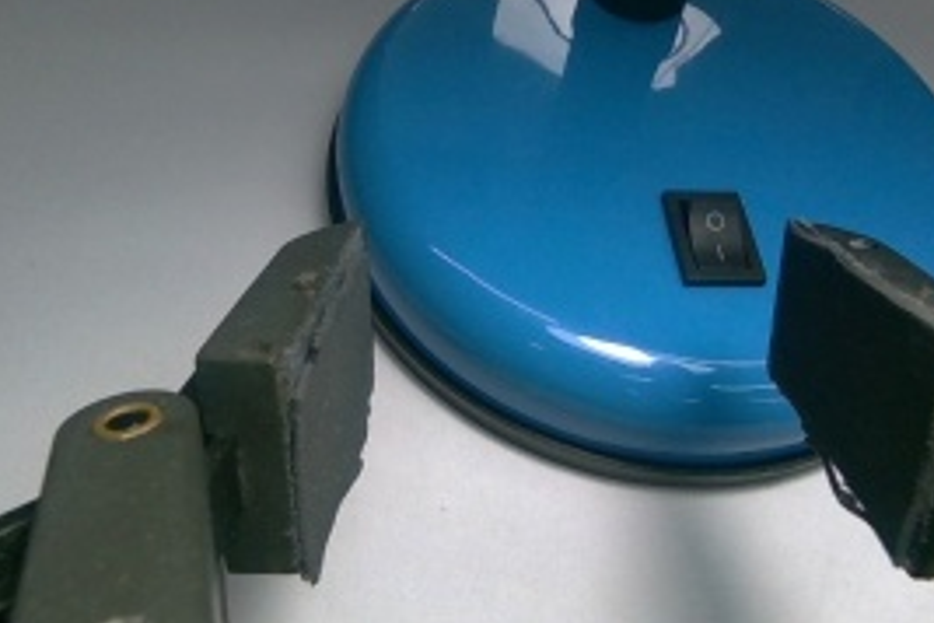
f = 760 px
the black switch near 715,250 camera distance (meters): 0.14
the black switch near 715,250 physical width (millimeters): 15
